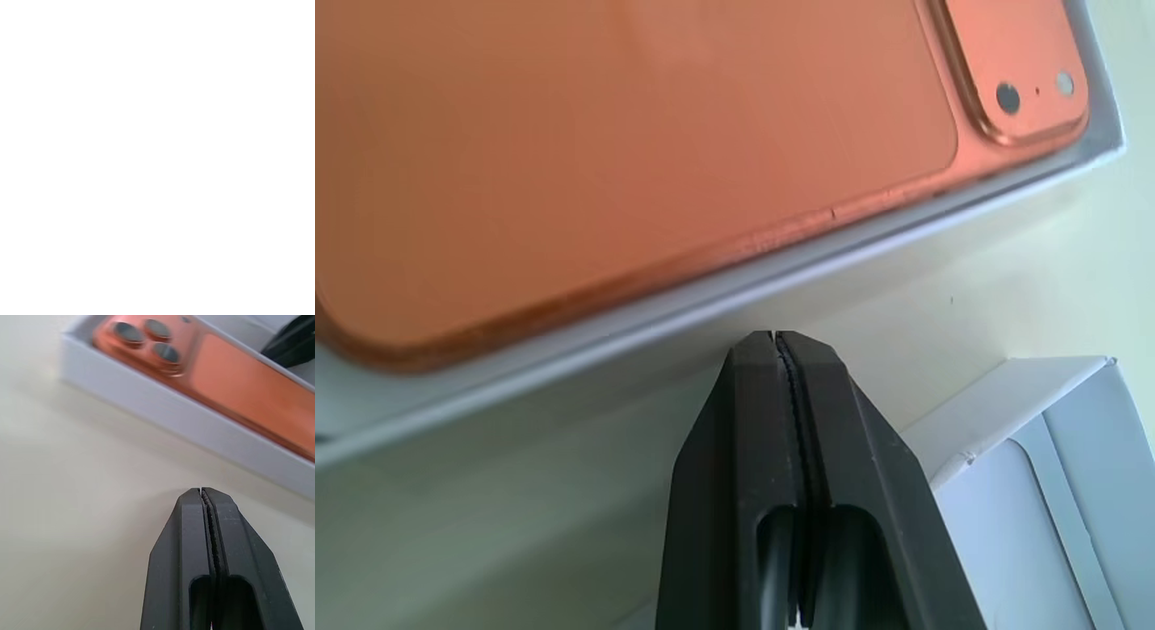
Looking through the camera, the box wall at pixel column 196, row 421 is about 4.4 in away.
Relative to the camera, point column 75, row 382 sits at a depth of 4.5 in.
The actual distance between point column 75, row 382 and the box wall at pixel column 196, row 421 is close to 2.2 in.
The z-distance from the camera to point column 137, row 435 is 4.4 in.
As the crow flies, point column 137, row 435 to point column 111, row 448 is 0.6 in.
